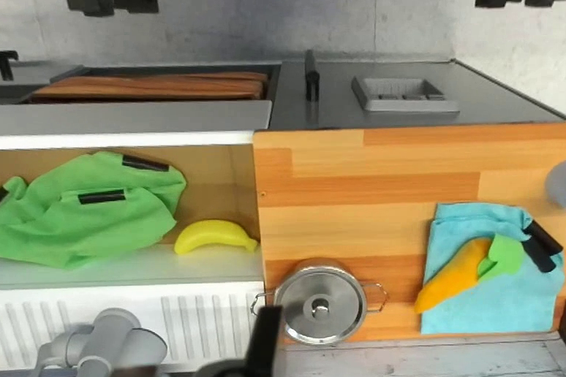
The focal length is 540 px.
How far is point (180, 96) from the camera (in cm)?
72.5
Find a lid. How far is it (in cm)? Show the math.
Position in the image: (321, 294)
Edges: (308, 267), (336, 342)
Apparent size = sqrt((336 - 308)^2 + (342 - 267)^2) = 80 px
Real size: about 8.6 cm
Depth = focal length * real size / apparent size = 540 * 8.6 / 80 = 58.0 cm
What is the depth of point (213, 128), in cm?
53.0
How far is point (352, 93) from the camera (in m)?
0.682
